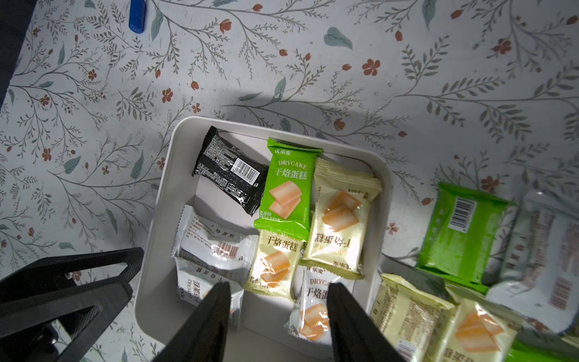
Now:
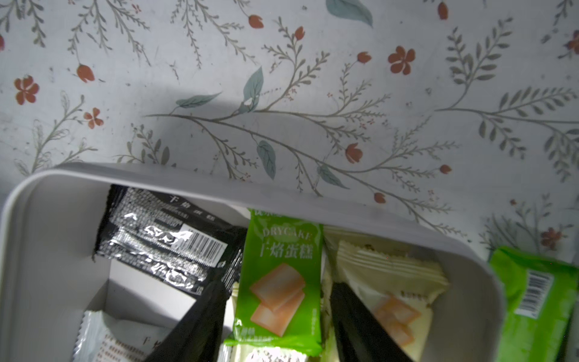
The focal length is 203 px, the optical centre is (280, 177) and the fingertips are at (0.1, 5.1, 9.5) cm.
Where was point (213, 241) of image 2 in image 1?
[252, 169]
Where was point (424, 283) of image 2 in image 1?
[367, 188]
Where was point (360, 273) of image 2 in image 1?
[329, 180]
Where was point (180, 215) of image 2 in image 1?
[236, 153]
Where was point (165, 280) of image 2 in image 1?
[225, 190]
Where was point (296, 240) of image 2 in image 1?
[297, 168]
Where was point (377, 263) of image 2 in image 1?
[339, 177]
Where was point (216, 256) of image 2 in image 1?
[253, 178]
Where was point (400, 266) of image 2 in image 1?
[352, 179]
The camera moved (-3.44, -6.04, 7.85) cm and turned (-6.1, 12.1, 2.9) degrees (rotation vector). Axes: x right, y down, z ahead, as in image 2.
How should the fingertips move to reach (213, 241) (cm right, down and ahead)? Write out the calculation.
Same point in image 1: (252, 169)
Lens distortion: small
Without the rotation = (252, 169) rotated by (6.1, -12.1, -2.9) degrees = (205, 149)
Parallax in y = 149 - 241 = -92 px
Pixels from centre = 149 - 177 = -28 px
Depth = (focal length * move down - pixels from centre * move ahead) / parallax = (203 * (-6.04) - (-28) * 7.85) / (-92) = (-1226.12 - (-219.8)) / (-92) = -1006.32 / (-92) = 10.9 cm
Right of the camera ~ -3.7 cm
Down from the camera ~ 3.2 cm
From the fingertips = (right, down, depth) - fingertips = (-3.7, 3.2, 10.9) - (0.1, 5.1, 9.5) = (-3.8, -1.9, 1.4) cm
Between the fingers? no
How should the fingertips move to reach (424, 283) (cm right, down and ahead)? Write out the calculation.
Same point in image 1: (367, 188)
Lens distortion: small
Without the rotation = (367, 188) rotated by (6.1, -12.1, -2.9) degrees = (320, 163)
Parallax in y = 163 - 283 = -120 px
Pixels from centre = 163 - 177 = -14 px
Depth = (focal length * move down - pixels from centre * move ahead) / parallax = (203 * (-6.04) - (-14) * 7.85) / (-120) = (-1226.12 - (-109.9)) / (-120) = -1116.22 / (-120) = 9.3 cm
Right of the camera ~ 6.6 cm
Down from the camera ~ 4.5 cm
From the fingertips = (right, down, depth) - fingertips = (6.6, 4.5, 9.3) - (0.1, 5.1, 9.5) = (6.5, -0.6, -0.2) cm
Between the fingers? no
